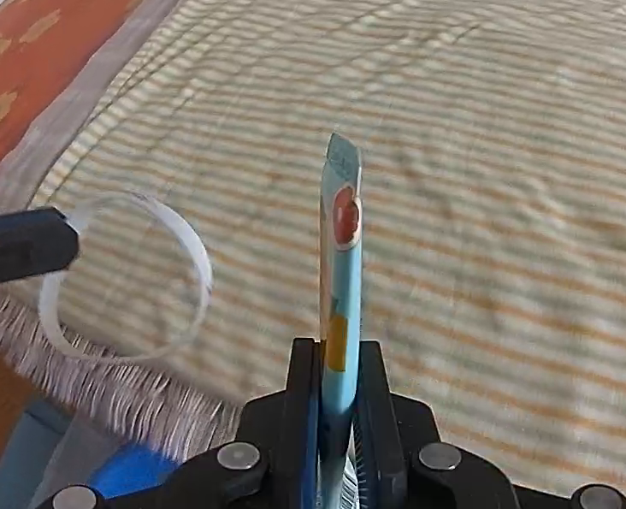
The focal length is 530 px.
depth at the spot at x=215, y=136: 313 mm
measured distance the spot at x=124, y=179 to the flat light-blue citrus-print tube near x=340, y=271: 260 mm
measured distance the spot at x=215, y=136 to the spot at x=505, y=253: 186 mm
